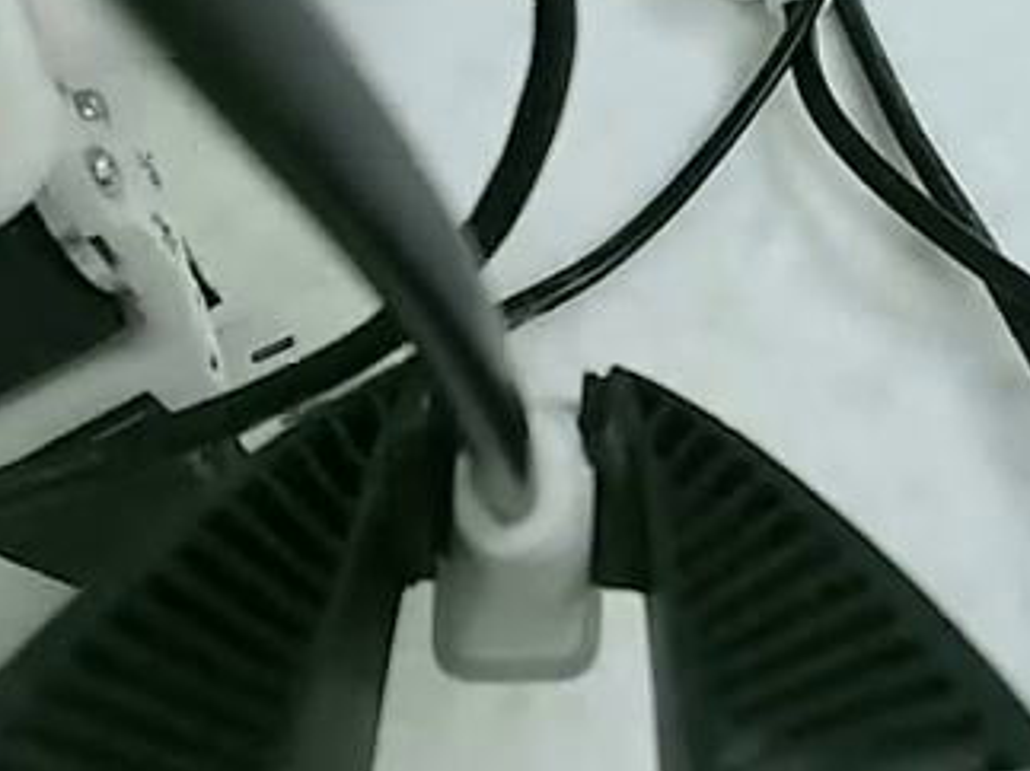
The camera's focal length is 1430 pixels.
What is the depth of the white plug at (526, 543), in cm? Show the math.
Physical size ≈ 1.2 cm
Edge pixels: (451, 543), (591, 543)
Size in the image = 591 − 451 = 140 px
Depth = focal length × physical size / size in the image = 1430 × 1.2 / 140 = 12.3 cm
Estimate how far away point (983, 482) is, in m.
0.209
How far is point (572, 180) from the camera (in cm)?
24.6
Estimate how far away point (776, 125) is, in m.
0.247
